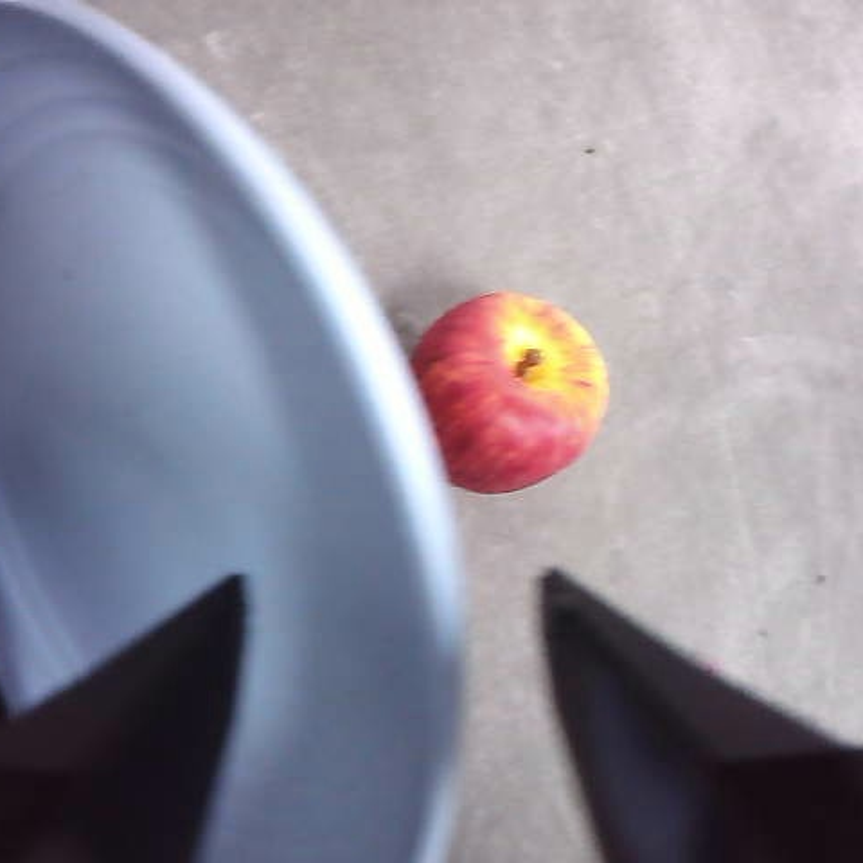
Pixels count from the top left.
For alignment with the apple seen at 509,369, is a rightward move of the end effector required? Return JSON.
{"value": true}
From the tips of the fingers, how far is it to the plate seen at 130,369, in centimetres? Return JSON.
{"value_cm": 9.1}
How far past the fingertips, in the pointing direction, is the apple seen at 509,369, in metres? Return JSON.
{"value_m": 0.168}
